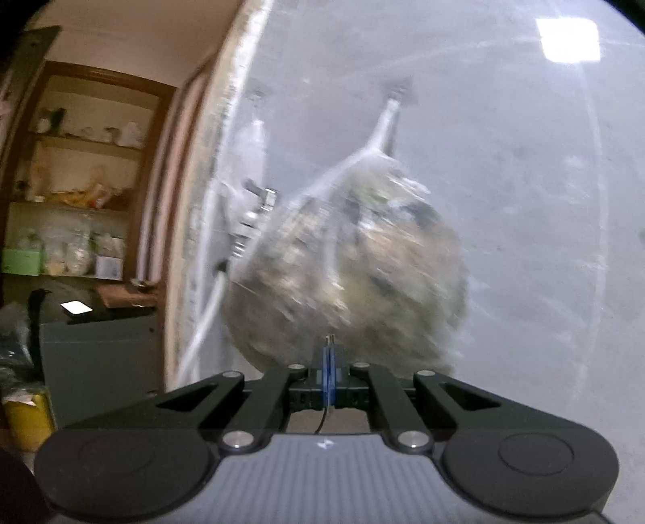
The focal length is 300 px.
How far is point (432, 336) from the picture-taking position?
0.247 metres

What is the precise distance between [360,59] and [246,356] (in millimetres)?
505

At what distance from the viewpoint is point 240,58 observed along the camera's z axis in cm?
52.5

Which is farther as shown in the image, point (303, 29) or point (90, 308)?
point (90, 308)

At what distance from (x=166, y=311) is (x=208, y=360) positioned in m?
0.133

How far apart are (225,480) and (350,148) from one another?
44.9 centimetres

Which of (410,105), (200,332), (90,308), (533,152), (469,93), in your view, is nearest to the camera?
(533,152)

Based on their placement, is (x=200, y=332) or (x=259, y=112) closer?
(x=200, y=332)

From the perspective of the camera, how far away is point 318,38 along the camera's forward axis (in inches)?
19.77

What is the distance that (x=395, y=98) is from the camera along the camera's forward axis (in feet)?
1.215

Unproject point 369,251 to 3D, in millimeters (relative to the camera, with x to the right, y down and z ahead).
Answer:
(36, -22, 246)

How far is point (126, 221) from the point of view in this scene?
4.556ft

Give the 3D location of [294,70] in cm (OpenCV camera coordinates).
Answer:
(-7.1, -45.5, 54.3)

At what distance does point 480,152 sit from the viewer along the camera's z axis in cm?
29.0

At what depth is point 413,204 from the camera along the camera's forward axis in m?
0.248

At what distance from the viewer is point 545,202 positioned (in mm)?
239

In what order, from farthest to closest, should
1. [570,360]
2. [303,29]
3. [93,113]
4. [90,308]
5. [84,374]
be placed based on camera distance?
1. [93,113]
2. [90,308]
3. [84,374]
4. [303,29]
5. [570,360]

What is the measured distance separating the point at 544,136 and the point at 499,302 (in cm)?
19.4

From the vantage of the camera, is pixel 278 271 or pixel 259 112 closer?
pixel 278 271

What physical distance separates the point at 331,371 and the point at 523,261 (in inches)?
10.06

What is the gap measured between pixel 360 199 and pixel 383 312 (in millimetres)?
104

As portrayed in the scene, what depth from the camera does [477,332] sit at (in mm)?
286

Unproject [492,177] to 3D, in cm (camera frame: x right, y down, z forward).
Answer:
(18.4, -11.1, 28.1)
